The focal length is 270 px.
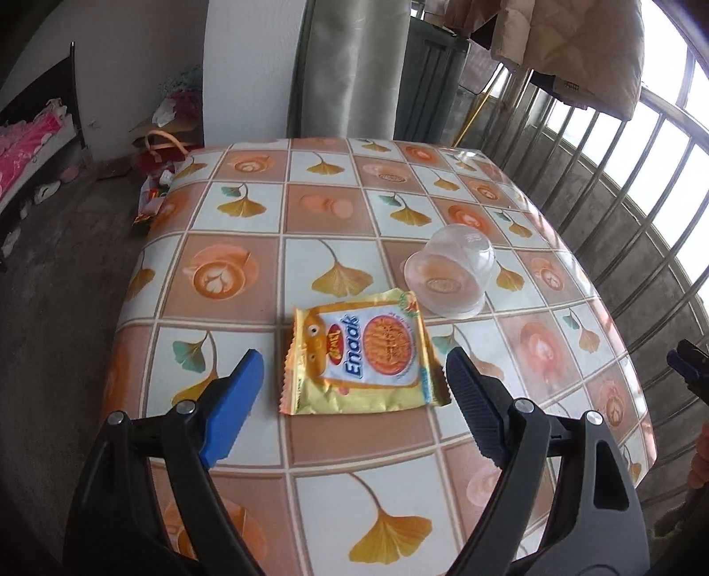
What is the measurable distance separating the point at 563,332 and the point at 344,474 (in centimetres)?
27.4

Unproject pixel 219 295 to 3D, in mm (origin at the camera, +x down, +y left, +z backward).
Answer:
(9, 106, -191)

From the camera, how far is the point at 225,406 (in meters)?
0.07

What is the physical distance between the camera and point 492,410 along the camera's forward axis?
70mm

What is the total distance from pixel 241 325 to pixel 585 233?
1.23 meters

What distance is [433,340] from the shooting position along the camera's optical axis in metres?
0.21

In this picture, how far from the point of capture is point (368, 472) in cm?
13.4

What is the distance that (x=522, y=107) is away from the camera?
1.06 m

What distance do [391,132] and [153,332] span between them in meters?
0.84

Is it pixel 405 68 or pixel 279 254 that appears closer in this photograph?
pixel 279 254

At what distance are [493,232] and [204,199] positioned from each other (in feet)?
1.20

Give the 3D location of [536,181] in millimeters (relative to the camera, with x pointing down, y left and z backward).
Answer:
(-506, -891, -1063)

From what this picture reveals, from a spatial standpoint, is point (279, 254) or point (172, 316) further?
point (279, 254)

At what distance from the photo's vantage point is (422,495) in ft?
0.42

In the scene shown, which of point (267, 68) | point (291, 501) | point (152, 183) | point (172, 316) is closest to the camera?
point (291, 501)

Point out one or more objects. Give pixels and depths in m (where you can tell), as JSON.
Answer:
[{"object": "patterned table", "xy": [248, 212], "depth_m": 0.261}, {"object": "clear plastic cup", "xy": [450, 277]}, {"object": "yellow snack packet", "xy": [360, 354], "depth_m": 0.177}]

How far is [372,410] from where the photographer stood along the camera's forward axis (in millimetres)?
157

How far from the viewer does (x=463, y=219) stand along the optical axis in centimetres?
33.9
